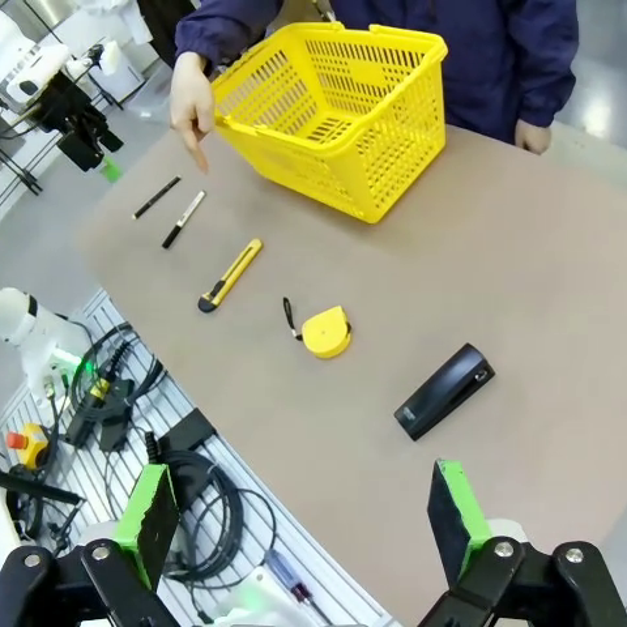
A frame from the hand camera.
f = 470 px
From one end to the other, the black stapler is roughly 111 mm.
Along the camera's viewing axis, the black stapler is 464 mm out.
For the tape measure seen at (x=325, y=333) versus the yellow basket, the deeper object is the yellow basket.
